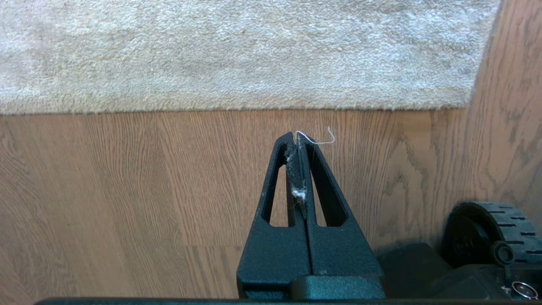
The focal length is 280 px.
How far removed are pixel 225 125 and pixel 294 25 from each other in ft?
0.607

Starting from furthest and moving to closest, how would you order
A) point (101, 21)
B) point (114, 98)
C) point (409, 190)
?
point (409, 190) > point (114, 98) > point (101, 21)

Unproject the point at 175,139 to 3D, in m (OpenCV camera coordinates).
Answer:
(-0.165, -0.027, 0.470)

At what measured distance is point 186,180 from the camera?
502 millimetres

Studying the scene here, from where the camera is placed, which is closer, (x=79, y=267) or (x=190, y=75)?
(x=190, y=75)

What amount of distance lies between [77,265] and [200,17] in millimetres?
593

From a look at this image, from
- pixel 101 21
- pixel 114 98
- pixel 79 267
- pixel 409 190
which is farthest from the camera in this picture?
pixel 79 267

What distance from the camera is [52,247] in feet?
1.920

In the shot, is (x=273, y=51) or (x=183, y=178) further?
(x=183, y=178)

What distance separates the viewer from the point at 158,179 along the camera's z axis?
504 mm

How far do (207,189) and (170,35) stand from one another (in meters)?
0.262

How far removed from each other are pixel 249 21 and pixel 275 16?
36 millimetres

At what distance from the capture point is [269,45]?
15.42 inches

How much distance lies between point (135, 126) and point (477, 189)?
60.7 centimetres

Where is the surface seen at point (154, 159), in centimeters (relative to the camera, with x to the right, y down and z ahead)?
(-20.7, 0.8, 48.7)

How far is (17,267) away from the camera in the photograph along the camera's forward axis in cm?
61.3

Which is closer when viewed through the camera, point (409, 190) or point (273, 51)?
point (273, 51)

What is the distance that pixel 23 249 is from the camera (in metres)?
0.591

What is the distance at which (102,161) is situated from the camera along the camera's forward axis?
49.6 cm

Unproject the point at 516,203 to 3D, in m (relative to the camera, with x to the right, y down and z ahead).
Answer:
(0.445, 0.090, 0.493)

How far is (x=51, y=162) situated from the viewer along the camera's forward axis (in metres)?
0.502

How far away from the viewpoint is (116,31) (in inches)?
15.64

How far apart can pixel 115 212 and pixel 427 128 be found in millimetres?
590
